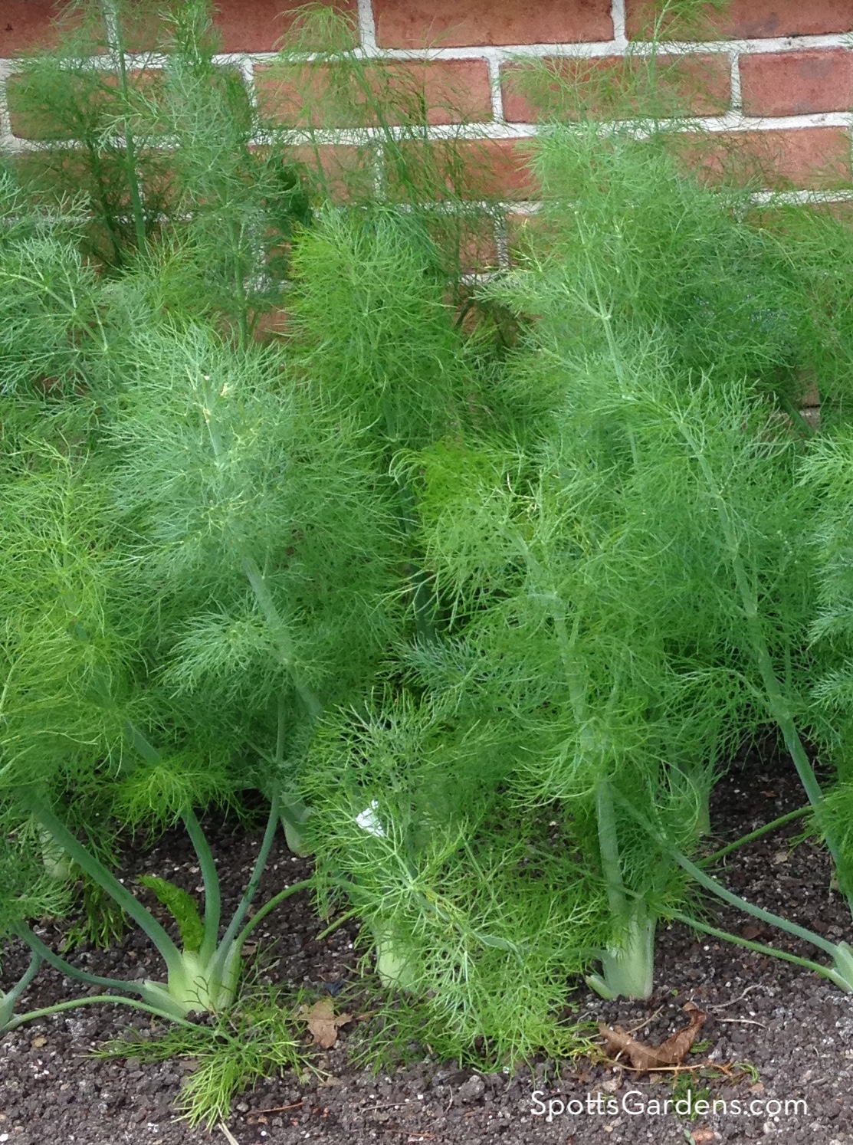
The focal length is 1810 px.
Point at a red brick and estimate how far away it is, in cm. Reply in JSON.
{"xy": [386, 87], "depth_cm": 147.9}
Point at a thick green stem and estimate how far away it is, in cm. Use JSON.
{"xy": [760, 644], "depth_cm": 124.3}
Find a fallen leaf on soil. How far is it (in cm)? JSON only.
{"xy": [655, 1052], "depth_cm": 126.1}
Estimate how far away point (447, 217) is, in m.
1.487
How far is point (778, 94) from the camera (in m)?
1.641
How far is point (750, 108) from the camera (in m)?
1.632
